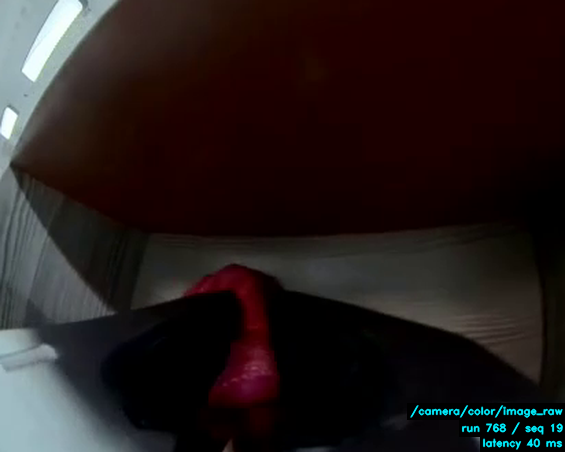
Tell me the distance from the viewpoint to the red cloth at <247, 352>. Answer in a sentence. Judging by eye, the red cloth at <247, 352> is 10.0cm from the camera.
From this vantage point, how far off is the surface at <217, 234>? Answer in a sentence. The distance from the camera to the surface at <217, 234> is 14.4cm.
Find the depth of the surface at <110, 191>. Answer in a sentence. The surface at <110, 191> lies at roughly 9.3cm from the camera.
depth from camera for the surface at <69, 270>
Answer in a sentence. From the viewpoint of this photo, the surface at <69, 270> is 10.3cm away.
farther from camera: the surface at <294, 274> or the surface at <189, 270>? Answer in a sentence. Looking at the surface at <294, 274> and the surface at <189, 270>, the one further back is the surface at <189, 270>.
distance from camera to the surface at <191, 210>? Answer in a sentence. In this image, the depth of the surface at <191, 210> is roughly 10.9cm.
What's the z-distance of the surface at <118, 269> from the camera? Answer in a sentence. The surface at <118, 269> lies at roughly 14.3cm from the camera.
